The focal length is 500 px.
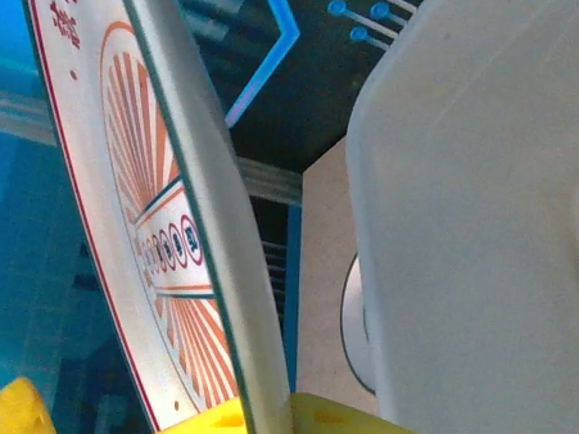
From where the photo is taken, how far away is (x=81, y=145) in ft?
0.594

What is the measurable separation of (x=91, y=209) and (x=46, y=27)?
6.9 cm

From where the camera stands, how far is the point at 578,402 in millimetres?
273

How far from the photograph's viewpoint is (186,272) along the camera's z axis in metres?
0.138

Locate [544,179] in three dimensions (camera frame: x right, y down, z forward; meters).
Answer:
(0.170, -0.025, 0.340)

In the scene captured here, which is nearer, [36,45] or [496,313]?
[36,45]

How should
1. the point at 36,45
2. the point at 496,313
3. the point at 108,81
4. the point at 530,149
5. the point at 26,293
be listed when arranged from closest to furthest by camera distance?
the point at 108,81
the point at 36,45
the point at 496,313
the point at 530,149
the point at 26,293

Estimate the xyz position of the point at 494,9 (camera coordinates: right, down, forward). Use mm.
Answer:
(104, -105, 260)

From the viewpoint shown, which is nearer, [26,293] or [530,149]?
[530,149]

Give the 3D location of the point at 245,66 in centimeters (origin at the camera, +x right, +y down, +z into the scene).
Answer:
(-5.2, -17.8, 59.7)

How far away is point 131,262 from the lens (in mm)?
181

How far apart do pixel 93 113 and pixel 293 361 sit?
0.586m

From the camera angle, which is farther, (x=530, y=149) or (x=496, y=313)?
(x=530, y=149)

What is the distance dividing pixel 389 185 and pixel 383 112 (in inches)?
1.75

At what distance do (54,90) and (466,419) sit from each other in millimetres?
225

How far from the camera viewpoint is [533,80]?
0.295m

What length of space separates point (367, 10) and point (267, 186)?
13.66 inches

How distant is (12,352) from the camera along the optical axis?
57.9 cm

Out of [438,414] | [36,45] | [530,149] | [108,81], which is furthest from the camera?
[530,149]

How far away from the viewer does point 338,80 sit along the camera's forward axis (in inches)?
23.96

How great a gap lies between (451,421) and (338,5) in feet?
1.361

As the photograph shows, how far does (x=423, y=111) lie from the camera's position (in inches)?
11.95

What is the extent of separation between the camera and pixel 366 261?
264 millimetres
